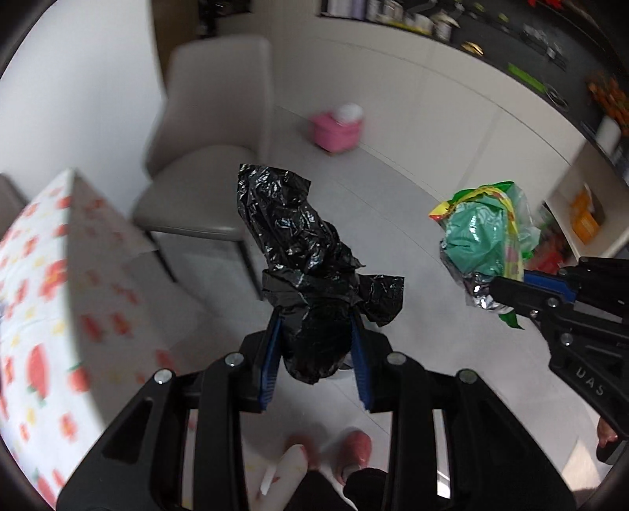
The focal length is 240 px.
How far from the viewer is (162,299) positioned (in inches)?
37.46

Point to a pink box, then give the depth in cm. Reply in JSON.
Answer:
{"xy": [336, 132], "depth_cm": 134.7}

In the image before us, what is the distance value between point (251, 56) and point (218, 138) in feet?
1.12

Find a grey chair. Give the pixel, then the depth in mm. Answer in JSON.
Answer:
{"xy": [212, 165], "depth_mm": 747}

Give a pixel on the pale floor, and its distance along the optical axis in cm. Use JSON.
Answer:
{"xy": [393, 220], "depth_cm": 125.2}

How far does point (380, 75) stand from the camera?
110.2 cm

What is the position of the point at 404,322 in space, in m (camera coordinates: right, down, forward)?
(0.380, 0.287, 0.955)

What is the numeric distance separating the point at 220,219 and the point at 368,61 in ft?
4.26

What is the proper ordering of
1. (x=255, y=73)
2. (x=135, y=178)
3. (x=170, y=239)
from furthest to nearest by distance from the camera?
(x=170, y=239) → (x=135, y=178) → (x=255, y=73)

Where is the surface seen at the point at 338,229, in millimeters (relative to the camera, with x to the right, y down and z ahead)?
(116, -126, 1197)

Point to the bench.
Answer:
[51, 283]

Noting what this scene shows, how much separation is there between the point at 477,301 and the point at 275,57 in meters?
2.30

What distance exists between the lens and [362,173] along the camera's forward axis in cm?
145.8

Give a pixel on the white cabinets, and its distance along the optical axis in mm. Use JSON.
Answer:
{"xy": [452, 98], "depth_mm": 897}

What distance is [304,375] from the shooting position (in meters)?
0.10

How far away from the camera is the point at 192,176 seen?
28.26 inches

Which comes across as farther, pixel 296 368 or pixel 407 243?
pixel 407 243

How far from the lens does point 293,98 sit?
1771mm

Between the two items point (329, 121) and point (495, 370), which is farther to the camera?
point (329, 121)

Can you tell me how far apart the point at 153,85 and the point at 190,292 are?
3.190ft

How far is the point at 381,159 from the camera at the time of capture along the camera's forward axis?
154.0 cm

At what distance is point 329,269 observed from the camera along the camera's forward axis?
0.380 feet
